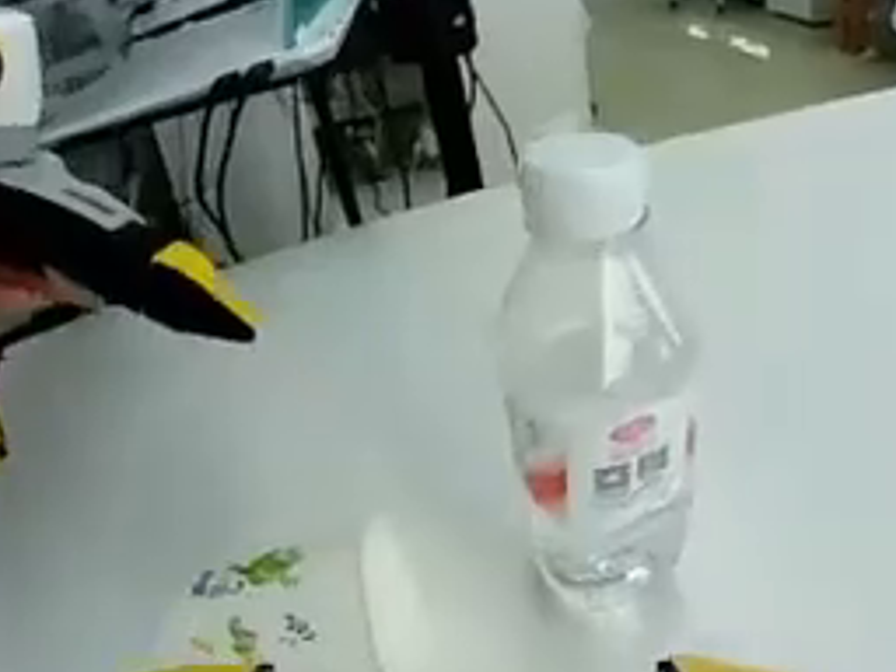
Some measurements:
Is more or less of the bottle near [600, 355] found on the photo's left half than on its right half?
Less.
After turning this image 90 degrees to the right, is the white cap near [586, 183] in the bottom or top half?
Bottom.
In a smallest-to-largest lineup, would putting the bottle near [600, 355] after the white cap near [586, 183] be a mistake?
No.
